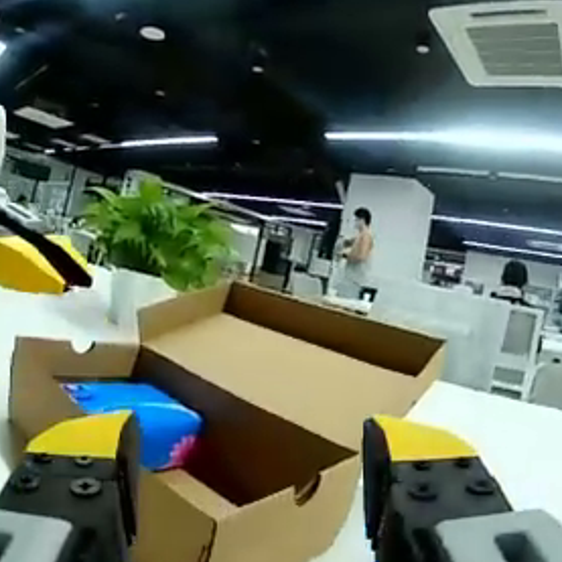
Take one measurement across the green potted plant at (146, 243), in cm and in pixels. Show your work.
Actual span ~ 29.0 cm
Endpoints: (98, 258), (223, 221)
Span in the image = sqrt((223 - 98)**2 + (258 - 221)**2) = 130 px
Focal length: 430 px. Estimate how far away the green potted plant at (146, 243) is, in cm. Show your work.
Distance from the camera = focal length * actual span / span in the image = 430 * 29.0 / 130 = 95.9 cm
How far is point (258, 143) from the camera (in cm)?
526.9
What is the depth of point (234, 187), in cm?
560.0
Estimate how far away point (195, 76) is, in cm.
394.9
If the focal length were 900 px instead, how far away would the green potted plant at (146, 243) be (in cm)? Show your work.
Distance from the camera = focal length * actual span / span in the image = 900 * 29.0 / 130 = 200.8 cm
